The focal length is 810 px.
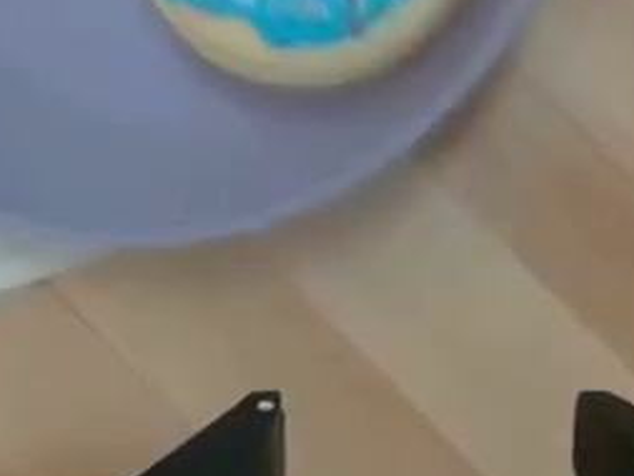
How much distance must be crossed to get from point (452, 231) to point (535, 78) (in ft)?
0.143

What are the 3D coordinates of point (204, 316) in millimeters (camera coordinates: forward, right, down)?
(205, -28, 20)

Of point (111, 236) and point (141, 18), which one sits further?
point (141, 18)

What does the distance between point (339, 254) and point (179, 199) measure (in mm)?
41

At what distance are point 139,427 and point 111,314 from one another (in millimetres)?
29

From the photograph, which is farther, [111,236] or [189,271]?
[189,271]

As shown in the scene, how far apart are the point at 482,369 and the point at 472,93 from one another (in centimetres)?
6.9

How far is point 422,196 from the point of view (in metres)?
0.203

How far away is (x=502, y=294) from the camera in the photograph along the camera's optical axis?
7.75 inches

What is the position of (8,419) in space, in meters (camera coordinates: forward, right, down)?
(0.207, -0.078, 0.046)

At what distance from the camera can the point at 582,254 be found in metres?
0.196

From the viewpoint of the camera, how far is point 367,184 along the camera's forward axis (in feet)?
0.674

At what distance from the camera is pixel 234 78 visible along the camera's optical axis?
0.675 feet

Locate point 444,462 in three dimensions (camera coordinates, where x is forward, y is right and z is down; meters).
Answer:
(0.192, 0.031, 0.054)

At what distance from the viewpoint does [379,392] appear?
0.197 metres

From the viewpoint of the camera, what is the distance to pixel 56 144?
0.207m

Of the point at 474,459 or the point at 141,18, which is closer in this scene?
the point at 474,459

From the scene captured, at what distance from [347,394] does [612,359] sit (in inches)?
2.53

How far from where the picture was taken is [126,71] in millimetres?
210

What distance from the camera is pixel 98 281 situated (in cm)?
21.0
